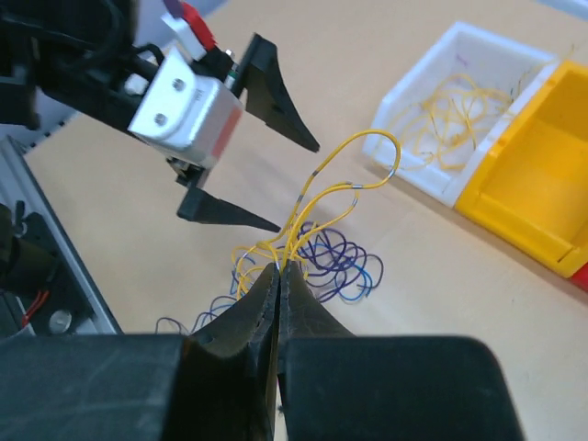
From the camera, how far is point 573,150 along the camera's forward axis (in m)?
0.40

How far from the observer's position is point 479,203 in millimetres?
359

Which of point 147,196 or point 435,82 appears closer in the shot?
point 435,82

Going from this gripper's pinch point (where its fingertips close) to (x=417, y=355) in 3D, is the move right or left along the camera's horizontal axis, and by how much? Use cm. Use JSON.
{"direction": "right", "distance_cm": 1.6}

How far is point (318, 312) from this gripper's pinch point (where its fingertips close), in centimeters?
5.9

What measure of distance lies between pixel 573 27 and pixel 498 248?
13.20 inches

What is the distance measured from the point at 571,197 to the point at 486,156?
12.3cm

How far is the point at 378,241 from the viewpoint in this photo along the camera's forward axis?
0.41 m

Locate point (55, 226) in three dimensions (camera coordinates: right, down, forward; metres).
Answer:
(-0.334, 0.005, 0.499)

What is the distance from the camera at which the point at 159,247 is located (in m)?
0.46

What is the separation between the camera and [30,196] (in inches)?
21.14

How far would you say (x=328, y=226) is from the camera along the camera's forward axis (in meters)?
0.42

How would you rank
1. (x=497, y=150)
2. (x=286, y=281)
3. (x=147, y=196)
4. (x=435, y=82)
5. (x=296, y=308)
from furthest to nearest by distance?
(x=147, y=196)
(x=435, y=82)
(x=497, y=150)
(x=286, y=281)
(x=296, y=308)

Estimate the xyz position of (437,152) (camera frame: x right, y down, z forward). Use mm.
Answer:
(169, -83, 430)

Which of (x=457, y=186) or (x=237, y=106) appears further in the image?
(x=457, y=186)

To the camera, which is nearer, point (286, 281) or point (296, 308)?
point (296, 308)

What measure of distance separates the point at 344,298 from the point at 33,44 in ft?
1.08

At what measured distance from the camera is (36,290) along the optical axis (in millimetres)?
446

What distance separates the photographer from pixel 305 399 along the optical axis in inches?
1.19

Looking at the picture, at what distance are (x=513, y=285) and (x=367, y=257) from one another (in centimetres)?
14.6

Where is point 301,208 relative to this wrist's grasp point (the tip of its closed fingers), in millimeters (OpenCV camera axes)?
(12, -37, 292)

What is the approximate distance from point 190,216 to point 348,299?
0.21 m

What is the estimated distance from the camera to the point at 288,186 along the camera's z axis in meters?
0.46

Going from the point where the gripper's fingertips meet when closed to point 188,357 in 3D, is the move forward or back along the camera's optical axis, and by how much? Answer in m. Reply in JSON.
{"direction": "back", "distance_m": 0.115}

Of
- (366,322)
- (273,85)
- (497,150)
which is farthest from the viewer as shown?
(366,322)

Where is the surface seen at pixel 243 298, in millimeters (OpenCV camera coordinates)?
(-15, 21, 102)

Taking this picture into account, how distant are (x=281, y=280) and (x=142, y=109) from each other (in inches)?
5.03
